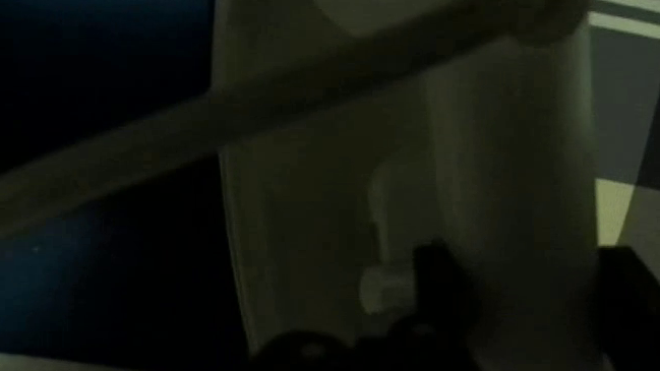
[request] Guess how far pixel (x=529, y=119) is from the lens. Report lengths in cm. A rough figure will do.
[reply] Roughly 15 centimeters
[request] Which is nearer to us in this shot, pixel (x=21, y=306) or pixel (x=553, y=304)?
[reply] Pixel (x=553, y=304)
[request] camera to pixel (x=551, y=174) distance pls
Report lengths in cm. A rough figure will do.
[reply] Roughly 15 centimeters
